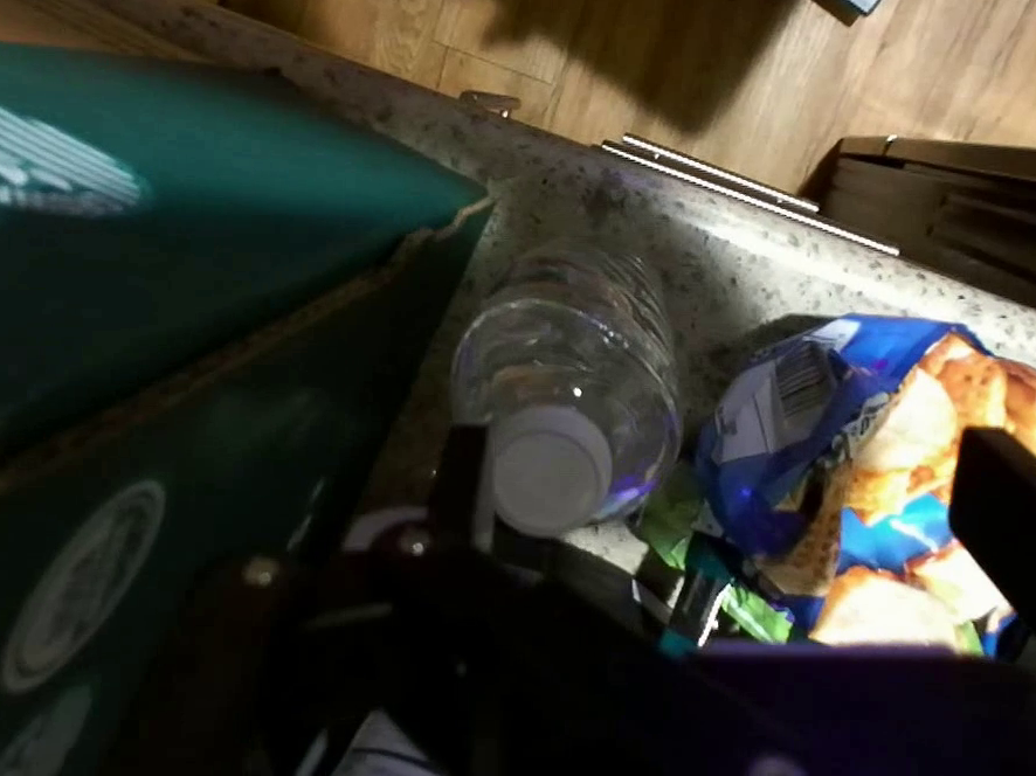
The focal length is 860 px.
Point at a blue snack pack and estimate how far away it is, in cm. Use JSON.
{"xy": [849, 406], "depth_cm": 25.9}
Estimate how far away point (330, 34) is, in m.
1.175
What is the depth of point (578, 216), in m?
0.362
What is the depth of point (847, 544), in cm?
28.6
